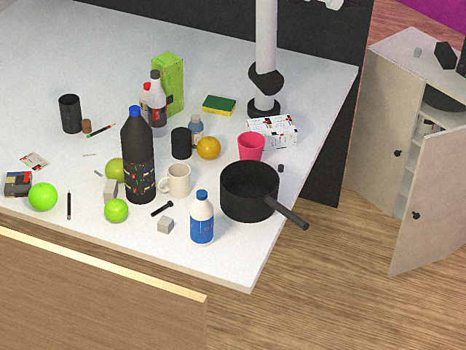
Q1. For this image, determine the depth of the card at (35, 161). Tell me briefly.
A1. Around 2.20 meters.

Q2. Please determine whether point (47, 249) is closer to the camera than point (162, 61).
A2. Yes.

Q3. In terms of depth, which comes first from the camera: point (385, 304) or the cylinder at (181, 143)? Tell me briefly.
A3. The cylinder at (181, 143) is closer to the camera.

Q4. how far between the box at (274, 130) and point (385, 304)
Tell me briefly.
A4. Around 0.92 meters, point to point.

Q5. How far off is point (179, 278) from whoever took this picture? Tell me briefly.
A5. I'd say 2.81 meters.

Q6. What's the camera's distance to the box at (274, 130)? Tell me briefly.
A6. The depth is 2.25 meters.

Q7. For this image, determine the depth of the sponge at (218, 105). Tell me briefly.
A7. Somewhere near 2.40 meters.

